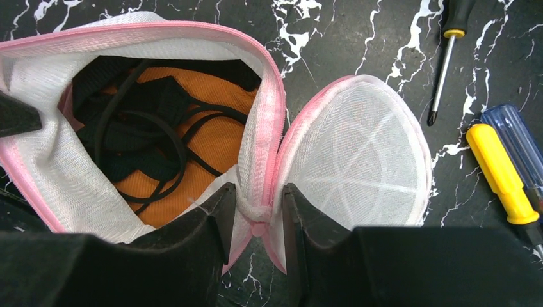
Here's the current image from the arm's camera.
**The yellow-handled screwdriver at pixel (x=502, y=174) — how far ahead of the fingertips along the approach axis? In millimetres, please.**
41

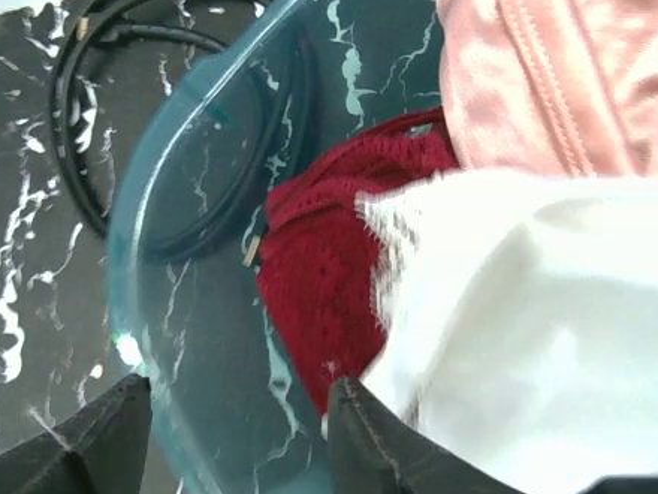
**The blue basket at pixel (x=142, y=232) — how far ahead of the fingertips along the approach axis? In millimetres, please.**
76

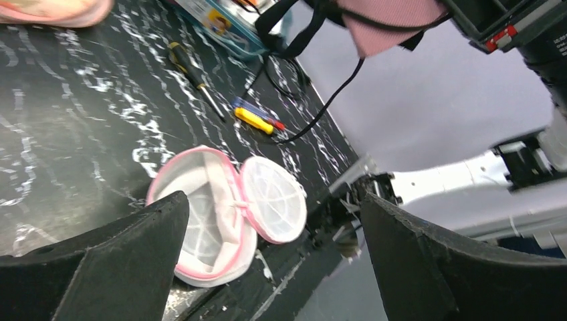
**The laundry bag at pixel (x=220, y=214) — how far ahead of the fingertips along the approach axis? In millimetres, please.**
122

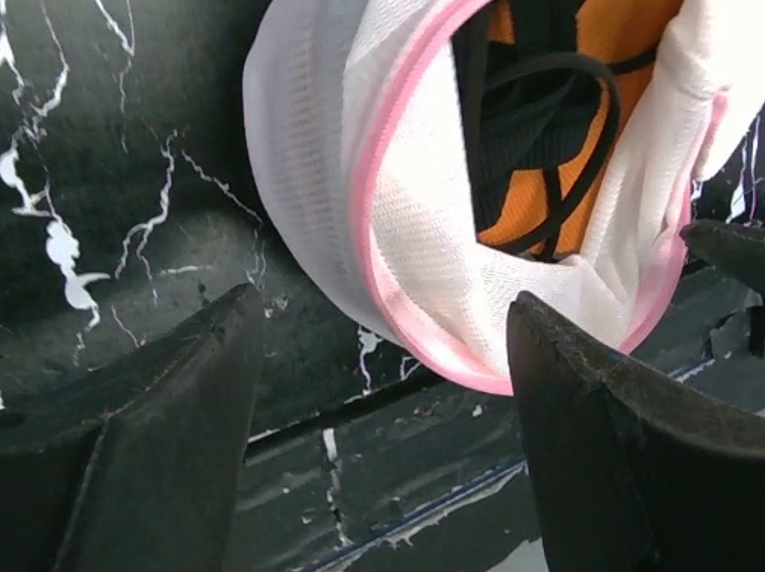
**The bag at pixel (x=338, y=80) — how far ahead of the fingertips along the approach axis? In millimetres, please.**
27

